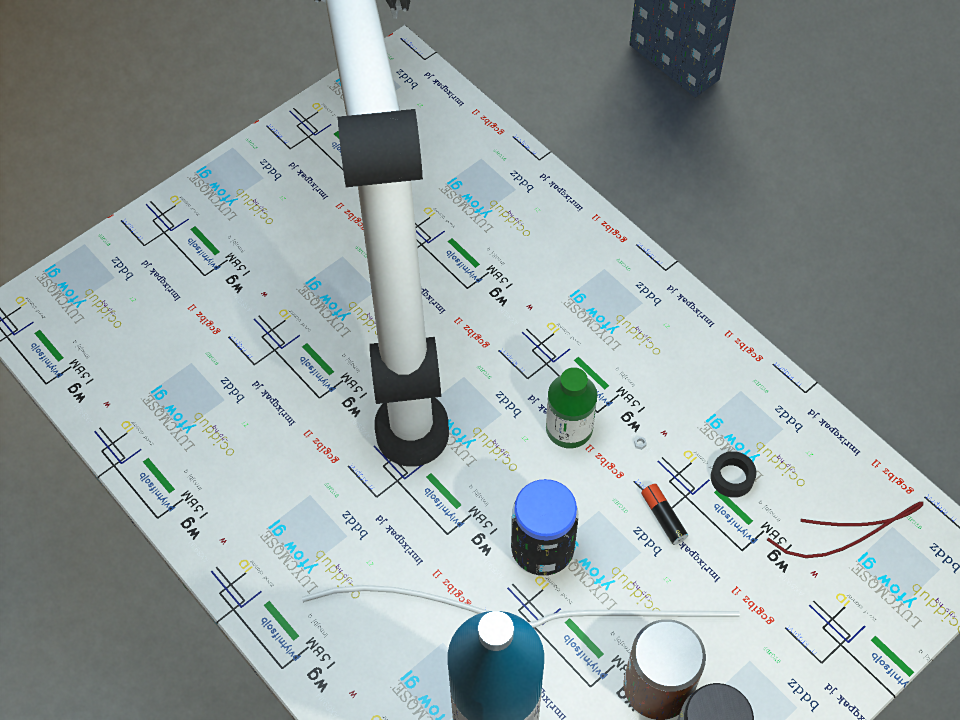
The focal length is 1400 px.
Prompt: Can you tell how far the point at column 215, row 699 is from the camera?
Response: about 7.6 ft

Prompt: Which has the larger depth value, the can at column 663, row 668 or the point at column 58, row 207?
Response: the point at column 58, row 207

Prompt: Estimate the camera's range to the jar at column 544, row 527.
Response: about 4.8 ft

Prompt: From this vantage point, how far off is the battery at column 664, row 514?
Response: about 5.1 ft

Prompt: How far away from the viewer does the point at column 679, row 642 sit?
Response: about 4.6 ft

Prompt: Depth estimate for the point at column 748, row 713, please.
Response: about 4.5 ft

